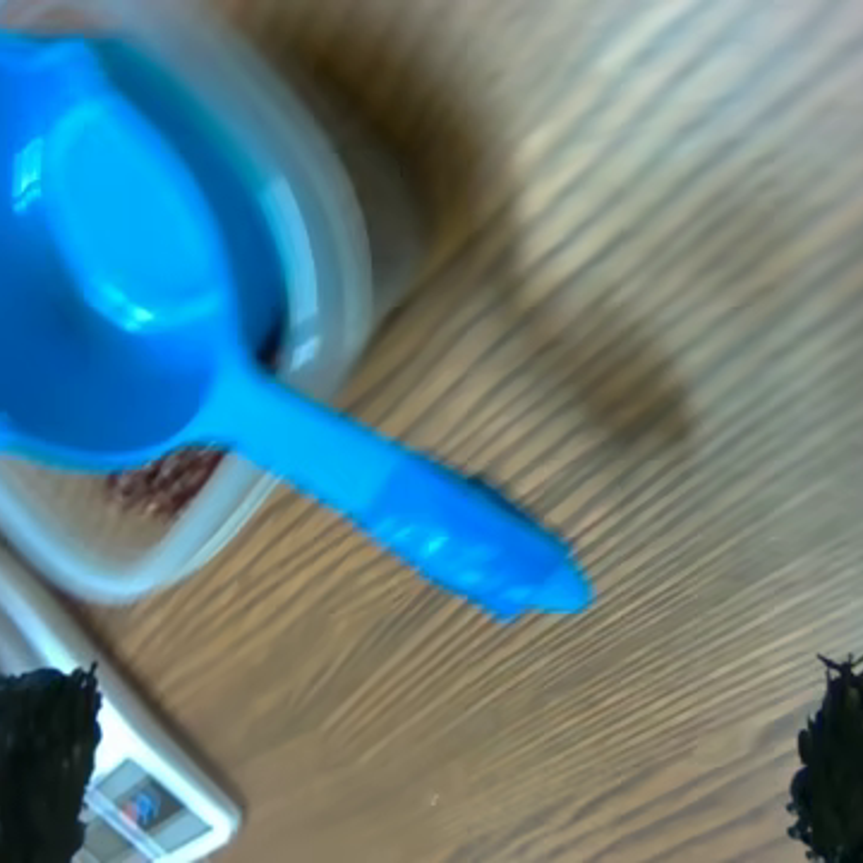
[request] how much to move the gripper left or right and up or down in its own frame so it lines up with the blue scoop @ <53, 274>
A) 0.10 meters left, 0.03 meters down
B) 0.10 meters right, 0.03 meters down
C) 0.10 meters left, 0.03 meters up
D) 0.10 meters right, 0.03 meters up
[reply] C
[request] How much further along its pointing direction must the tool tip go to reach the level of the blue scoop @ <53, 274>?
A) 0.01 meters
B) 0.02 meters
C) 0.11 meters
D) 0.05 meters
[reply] C
